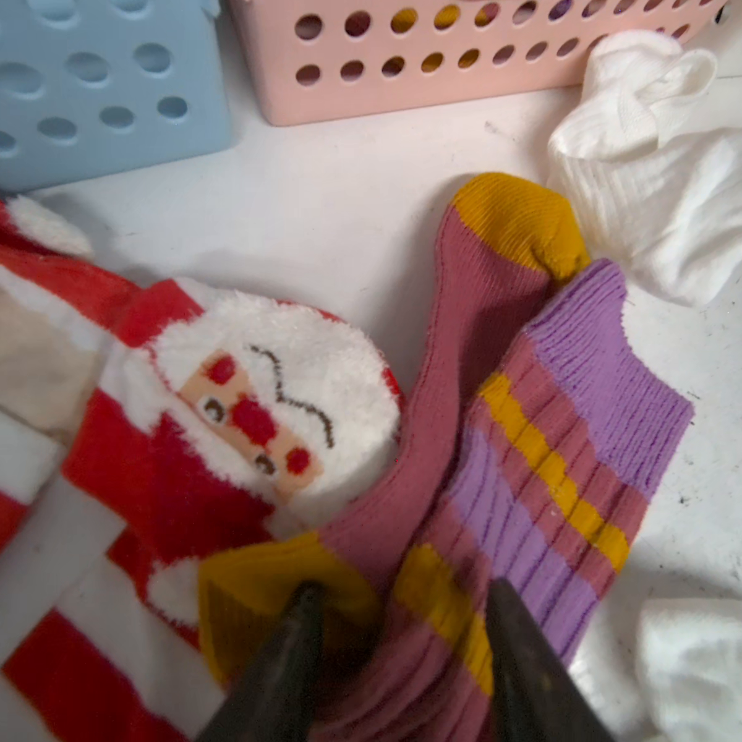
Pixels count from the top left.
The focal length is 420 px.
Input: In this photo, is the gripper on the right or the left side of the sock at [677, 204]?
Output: left
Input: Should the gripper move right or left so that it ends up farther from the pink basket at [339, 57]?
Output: right
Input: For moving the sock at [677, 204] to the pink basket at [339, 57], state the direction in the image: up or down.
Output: up
